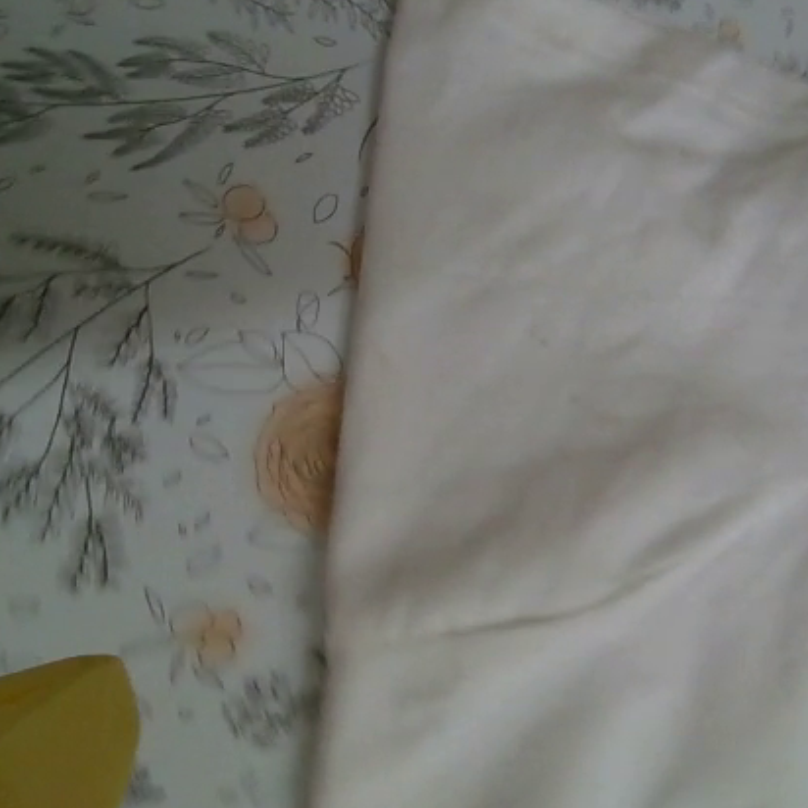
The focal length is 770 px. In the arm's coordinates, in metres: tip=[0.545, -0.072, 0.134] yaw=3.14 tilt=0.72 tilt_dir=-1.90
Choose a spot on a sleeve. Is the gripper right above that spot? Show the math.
Sleeve: pixel (642, 328)
Where the gripper would land: (390, 631)
Error right in the image ≈ 0.073 m
Error up in the image ≈ 0.085 m
Image right, in the arm's axes = (cos(yaw), sin(yaw)) = (cos(3.14), sin(3.14)) = (-1.000, 0.002)
Image up, in the arm's axes = (-sin(yaw), cos(yaw)) = (-0.002, -1.000)
Move = error right × image right + error up × image up = 0.073 × (-1.000, 0.002) + 0.085 × (-0.002, -1.000) = (-0.073, -0.085) m
New position = tip + move = (0.545, -0.072) + (-0.073, -0.085) = (0.472, -0.157) m
Distance to move = √((-0.073)² + (-0.085)²) = 0.112 m
Lined up (within 0.02 m)? 0.112 ≥ 0.02, so no
